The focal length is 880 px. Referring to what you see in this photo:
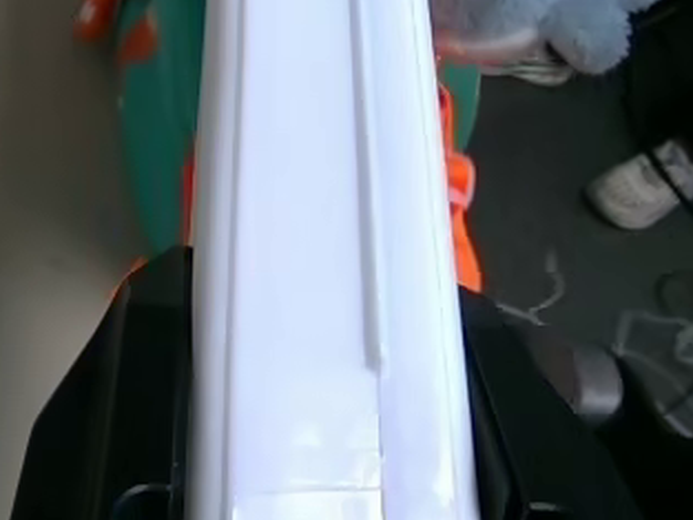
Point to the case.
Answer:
(317, 173)

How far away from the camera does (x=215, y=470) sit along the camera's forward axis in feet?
0.277

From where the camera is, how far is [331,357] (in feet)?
0.300

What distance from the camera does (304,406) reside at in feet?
0.291

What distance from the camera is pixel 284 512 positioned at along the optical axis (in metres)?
0.083

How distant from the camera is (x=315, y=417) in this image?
0.088 meters

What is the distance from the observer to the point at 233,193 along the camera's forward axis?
98 millimetres

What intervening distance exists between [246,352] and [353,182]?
0.081ft

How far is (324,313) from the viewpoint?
0.094 m

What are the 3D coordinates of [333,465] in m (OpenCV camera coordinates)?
(-0.001, 0.020, 0.086)

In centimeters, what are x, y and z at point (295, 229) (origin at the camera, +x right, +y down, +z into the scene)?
(-0.6, -0.3, 9.8)

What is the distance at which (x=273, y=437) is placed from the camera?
0.087 metres
